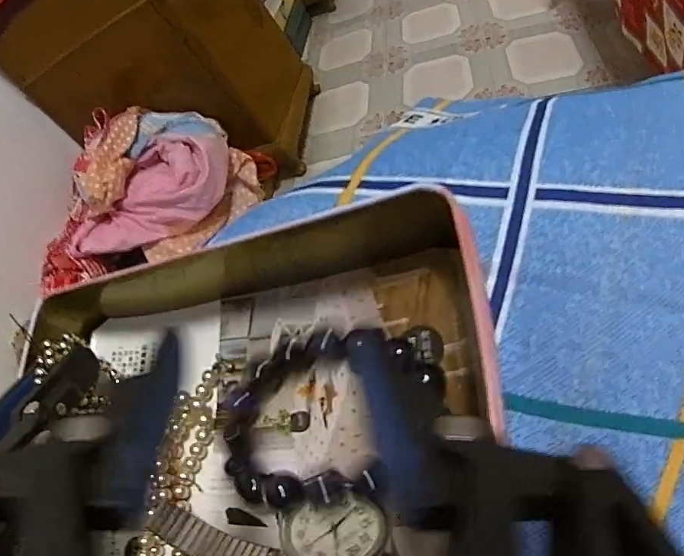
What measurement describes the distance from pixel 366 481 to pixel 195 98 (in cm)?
102.9

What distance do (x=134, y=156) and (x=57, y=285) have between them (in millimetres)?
360

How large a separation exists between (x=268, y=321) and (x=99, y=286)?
0.263 ft

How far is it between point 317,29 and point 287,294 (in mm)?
1620

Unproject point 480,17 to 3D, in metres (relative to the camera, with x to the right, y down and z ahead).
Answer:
(0.438, -0.740, 1.184)

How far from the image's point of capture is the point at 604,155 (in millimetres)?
162

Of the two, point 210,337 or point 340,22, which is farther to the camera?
point 340,22

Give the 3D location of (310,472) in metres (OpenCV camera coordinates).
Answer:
(-0.009, 0.070, 0.159)

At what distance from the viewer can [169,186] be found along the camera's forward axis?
36.83 inches

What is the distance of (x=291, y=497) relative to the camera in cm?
15.0

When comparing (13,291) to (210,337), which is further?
(13,291)

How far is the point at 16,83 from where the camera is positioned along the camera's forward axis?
0.94 metres

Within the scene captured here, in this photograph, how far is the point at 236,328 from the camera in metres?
0.20

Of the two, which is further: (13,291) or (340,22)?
(340,22)

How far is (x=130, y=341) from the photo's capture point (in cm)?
22.0

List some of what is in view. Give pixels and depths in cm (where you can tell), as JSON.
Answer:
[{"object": "purple bracelet", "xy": [271, 486]}, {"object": "blue cloth", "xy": [660, 311], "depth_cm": 13.1}, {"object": "watch", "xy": [336, 536], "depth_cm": 13.1}, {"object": "pearls", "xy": [179, 463], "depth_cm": 17.8}]

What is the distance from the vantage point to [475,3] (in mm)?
1229

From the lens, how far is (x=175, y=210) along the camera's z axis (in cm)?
94.2
